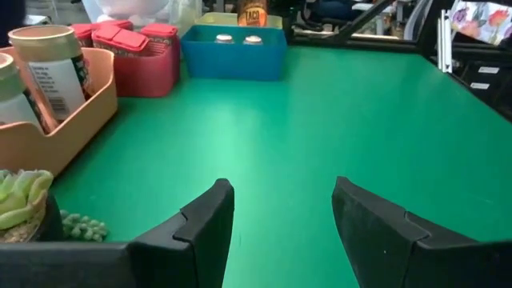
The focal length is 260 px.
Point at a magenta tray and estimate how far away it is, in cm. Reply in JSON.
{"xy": [148, 72], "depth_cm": 43.4}
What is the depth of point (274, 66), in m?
0.522
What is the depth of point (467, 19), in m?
0.637
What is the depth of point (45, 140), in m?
0.255
